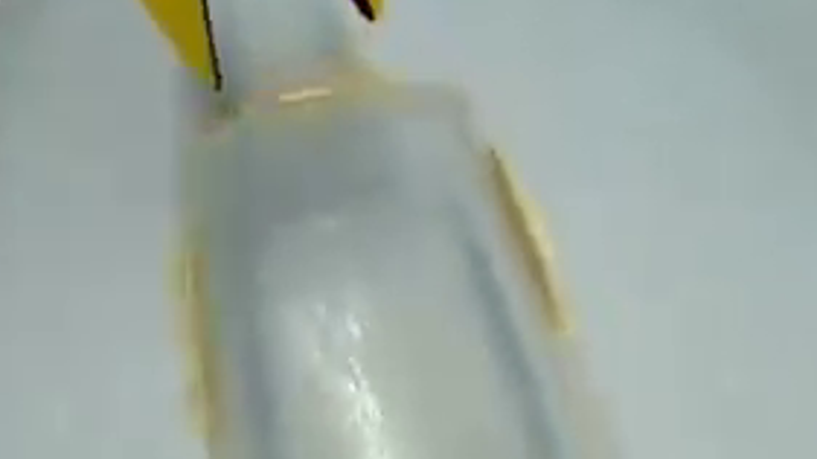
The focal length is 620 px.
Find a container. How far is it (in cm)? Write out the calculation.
Location: (393, 399)
Edges: (199, 399), (565, 305)
Span in the image = √((565 - 199)² + (399 - 305)²) = 378 px
Real span ≈ 15.7 cm
Distance = focal length · real span / span in the image = 620 · 15.7 / 378 = 25.8 cm
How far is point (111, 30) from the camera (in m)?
0.343
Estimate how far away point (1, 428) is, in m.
0.216
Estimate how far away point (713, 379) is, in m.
0.248
